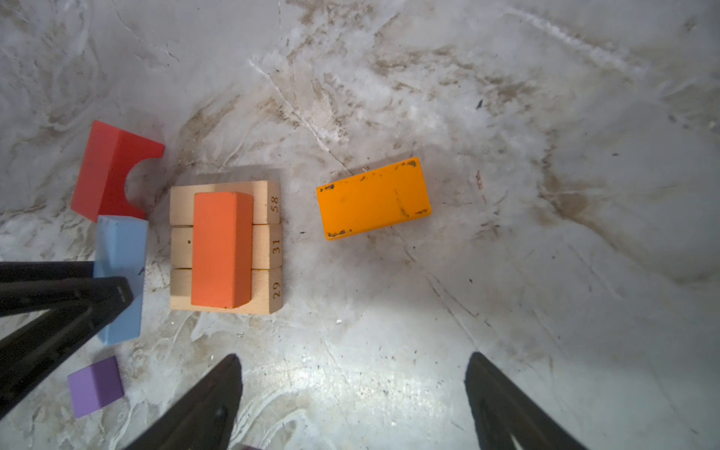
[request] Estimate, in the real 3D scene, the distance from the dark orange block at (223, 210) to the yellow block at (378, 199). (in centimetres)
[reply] Approx. 8.6 centimetres
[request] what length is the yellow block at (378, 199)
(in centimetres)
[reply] Approx. 5.7 centimetres
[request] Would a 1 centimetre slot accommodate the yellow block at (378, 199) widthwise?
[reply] No
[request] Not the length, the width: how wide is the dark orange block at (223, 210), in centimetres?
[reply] Approx. 3.3 centimetres
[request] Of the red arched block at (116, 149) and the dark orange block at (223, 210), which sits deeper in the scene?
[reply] The red arched block
